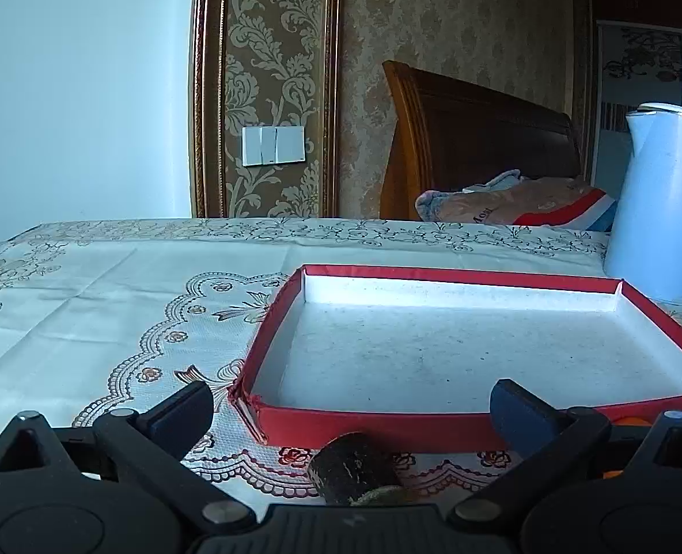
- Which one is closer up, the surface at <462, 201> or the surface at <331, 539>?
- The surface at <331, 539>.
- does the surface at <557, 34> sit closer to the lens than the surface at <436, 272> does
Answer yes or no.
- No.
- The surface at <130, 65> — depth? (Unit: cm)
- 74 centimeters.
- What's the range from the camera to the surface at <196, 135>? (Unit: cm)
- 83 centimeters.
